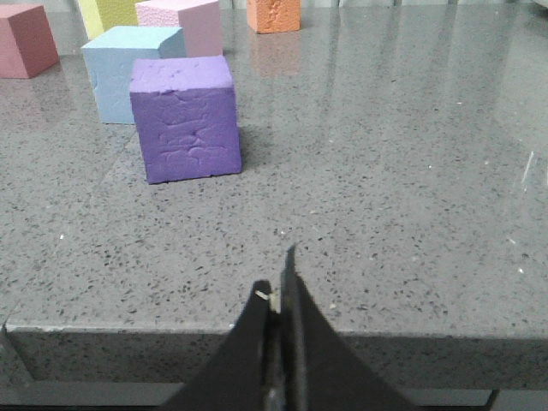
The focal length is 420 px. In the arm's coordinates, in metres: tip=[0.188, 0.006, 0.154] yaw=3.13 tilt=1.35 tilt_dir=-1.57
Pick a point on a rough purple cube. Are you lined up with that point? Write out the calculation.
Rough purple cube: at (186, 118)
Where the gripper would land, going straight down: below the image
Gap right in the image ~ -0.053 m
Gap up in the image ~ 0.149 m
Image right, in the arm's axes = (cos(yaw), sin(yaw)) = (cos(3.13), sin(3.13)) = (-1.000, 0.012)
Image up, in the arm's axes = (-sin(yaw), cos(yaw)) = (-0.012, -1.000)
Move = gap right * image right + gap up * image up = -0.053 * (-1.000, 0.012) + 0.149 * (-0.012, -1.000) = (0.051, -0.150) m
Target = tip + move = (0.188, 0.006) + (0.051, -0.150) = (0.239, -0.144) m
Distance to move = sqrt(0.051**2 + (-0.150)**2) = 0.158 m
Lined up (within 0.02 m)? 0.158 >= 0.02, so no
